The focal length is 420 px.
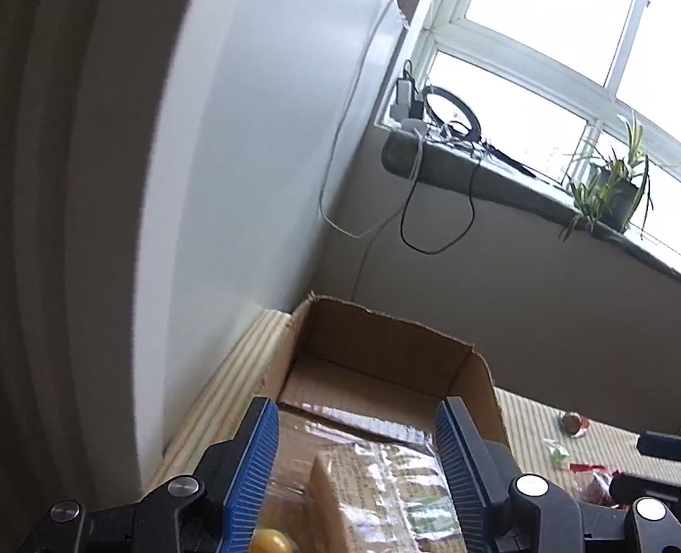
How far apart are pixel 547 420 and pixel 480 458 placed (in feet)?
1.293

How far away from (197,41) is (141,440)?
190mm

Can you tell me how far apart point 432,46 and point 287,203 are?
123.8 centimetres

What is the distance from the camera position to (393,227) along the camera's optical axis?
2.568ft

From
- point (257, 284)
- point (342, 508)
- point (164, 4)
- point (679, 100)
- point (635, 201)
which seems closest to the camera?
point (164, 4)

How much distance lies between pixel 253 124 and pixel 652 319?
0.935 m

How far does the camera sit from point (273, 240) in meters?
0.391

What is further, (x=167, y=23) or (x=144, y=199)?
(x=144, y=199)

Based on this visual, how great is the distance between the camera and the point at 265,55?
0.196m

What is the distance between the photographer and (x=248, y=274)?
13.49 inches

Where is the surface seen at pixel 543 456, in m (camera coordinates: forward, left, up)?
(0.349, -0.202, -0.177)

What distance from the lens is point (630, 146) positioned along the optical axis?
0.758m

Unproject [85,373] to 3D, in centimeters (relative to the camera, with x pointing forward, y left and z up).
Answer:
(17.2, 12.6, -4.6)

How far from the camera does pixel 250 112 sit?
0.215m

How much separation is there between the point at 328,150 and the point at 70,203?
0.375 metres

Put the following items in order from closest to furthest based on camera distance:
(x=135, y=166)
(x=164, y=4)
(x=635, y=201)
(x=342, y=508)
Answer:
(x=164, y=4), (x=135, y=166), (x=342, y=508), (x=635, y=201)

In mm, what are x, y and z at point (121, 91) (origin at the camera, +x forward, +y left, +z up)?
(116, 74, 63)

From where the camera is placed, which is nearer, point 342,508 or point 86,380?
point 86,380

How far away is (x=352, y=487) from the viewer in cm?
22.0

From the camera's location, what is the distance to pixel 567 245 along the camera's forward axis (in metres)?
0.730

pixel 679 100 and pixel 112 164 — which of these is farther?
pixel 679 100

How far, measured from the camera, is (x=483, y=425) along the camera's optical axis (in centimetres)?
29.8

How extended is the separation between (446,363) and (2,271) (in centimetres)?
35.8
